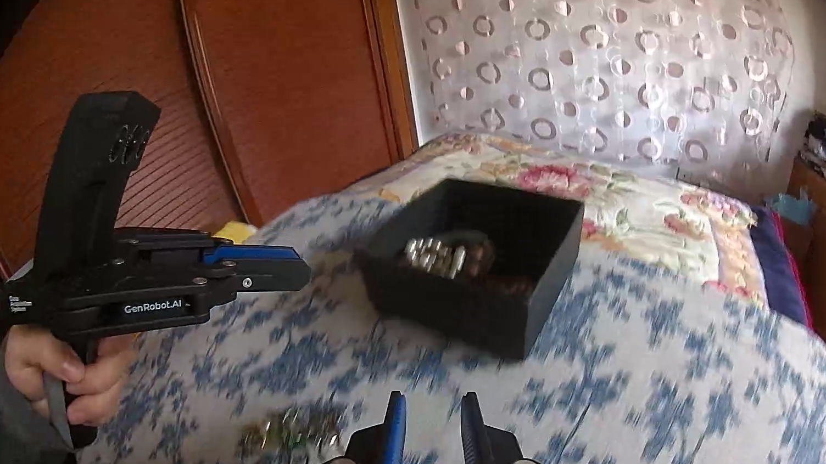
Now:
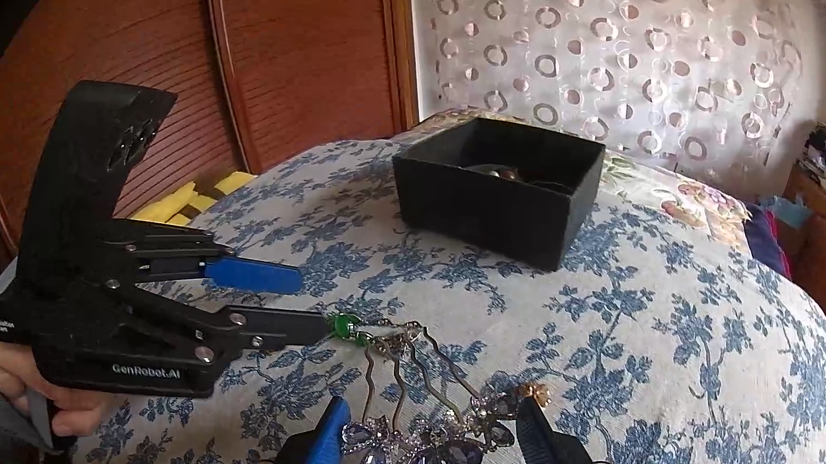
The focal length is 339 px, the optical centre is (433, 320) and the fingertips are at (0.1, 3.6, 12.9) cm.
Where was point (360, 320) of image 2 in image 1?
[327, 426]
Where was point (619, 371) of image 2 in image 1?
out of view
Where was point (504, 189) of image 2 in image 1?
[462, 293]
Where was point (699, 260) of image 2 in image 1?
[688, 323]
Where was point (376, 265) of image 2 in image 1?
[344, 361]
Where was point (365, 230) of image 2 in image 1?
[336, 317]
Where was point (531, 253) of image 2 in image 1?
[497, 344]
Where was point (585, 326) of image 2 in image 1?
[546, 427]
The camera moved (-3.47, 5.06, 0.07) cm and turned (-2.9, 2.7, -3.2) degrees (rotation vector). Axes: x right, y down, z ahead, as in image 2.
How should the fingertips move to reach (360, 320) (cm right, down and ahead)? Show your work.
In image 1: (327, 426)
Lens distortion: too large to triangulate
Estimated depth ≈ 19.3 cm
Right of the camera = (x - centre x) × depth / focal length = (360 - 433) × 19.3 / 339 = -4.2 cm
Down from the camera = (y - centre y) × depth / focal length = (320 - 320) × 19.3 / 339 = 0.0 cm
Offset = (right, down, depth) - fingertips = (-4.2, 0.0, 19.3) - (0.1, 3.6, 12.9) = (-4.3, -3.6, 6.4) cm
Between the fingers? no
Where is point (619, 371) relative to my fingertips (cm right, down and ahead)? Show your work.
In image 1: out of view, so can't triangulate
Estimated depth ≈ 15.7 cm
Right of the camera ≈ 9.7 cm
Down from the camera ≈ 2.7 cm
Offset = (right, down, depth) - fingertips = (9.7, 2.7, 15.7) - (0.1, 3.6, 12.9) = (9.6, -0.9, 2.8) cm
Between the fingers? no
